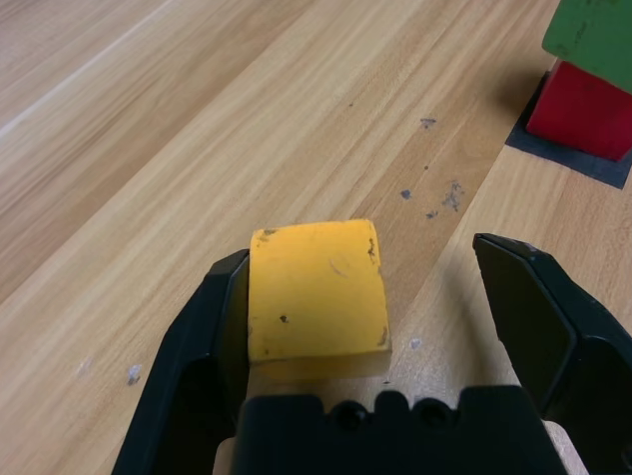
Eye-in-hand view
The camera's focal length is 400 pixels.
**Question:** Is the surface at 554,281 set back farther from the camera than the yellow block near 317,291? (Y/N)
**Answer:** N.

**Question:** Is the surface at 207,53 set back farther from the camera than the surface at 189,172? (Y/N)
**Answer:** Y.

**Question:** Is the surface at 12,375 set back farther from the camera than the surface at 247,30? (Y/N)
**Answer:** N.

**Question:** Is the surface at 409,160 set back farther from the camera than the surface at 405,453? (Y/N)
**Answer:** Y.

